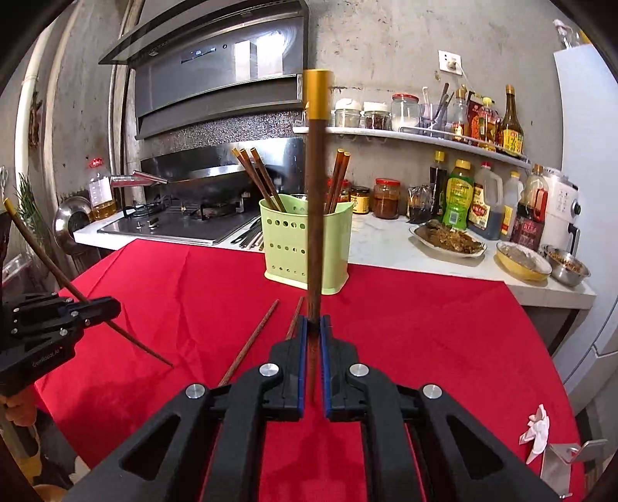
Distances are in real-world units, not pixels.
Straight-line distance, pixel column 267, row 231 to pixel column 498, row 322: 418 mm.
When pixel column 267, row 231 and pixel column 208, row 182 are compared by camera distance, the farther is pixel column 208, row 182.
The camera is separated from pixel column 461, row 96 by 504 mm.
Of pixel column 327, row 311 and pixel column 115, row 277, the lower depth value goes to pixel column 327, row 311.
